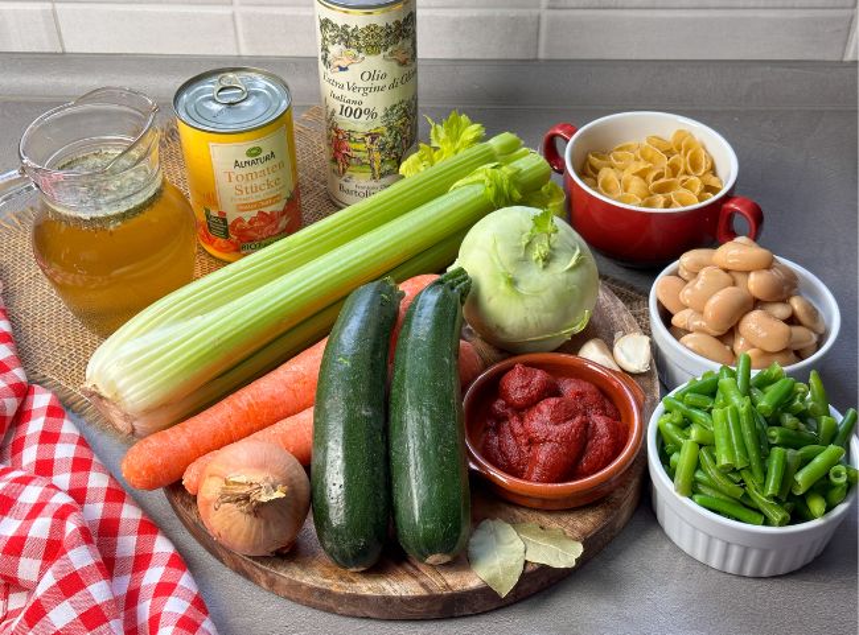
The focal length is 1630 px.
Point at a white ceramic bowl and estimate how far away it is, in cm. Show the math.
Location: (735, 534)
Opposite edges: (653, 502), (822, 549)
Size in pixels = √((822 − 653)² + (549 − 502)²) = 175 px
Physical size ≈ 9.4 cm
Distance = focal length × physical size / size in pixels = 1630 × 9.4 / 175 = 87.6 cm
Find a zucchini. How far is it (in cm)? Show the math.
Location: (428, 427)
Opposite edges: (428, 561), (431, 284)
Size in pixels = √((431 − 428)² + (561 − 284)²) = 277 px
Physical size ≈ 14.7 cm
Distance = focal length × physical size / size in pixels = 1630 × 14.7 / 277 = 86.5 cm
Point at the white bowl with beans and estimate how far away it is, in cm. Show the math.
Location: (751, 321)
Opposite edges: (650, 329), (839, 313)
Size in pixels = √((839 − 650)² + (329 − 313)²) = 190 px
Physical size ≈ 11.0 cm
Distance = focal length × physical size / size in pixels = 1630 × 11.0 / 190 = 94.4 cm
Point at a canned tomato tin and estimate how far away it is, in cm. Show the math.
Location: (239, 159)
Opposite edges: (229, 69), (249, 252)
Size in pixels = √((249 − 229)² + (252 − 69)²) = 184 px
Physical size ≈ 11.4 cm
Distance = focal length × physical size / size in pixels = 1630 × 11.4 / 184 = 101.0 cm
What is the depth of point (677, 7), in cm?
115.9
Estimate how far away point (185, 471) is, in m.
0.911
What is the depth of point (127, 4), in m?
1.172
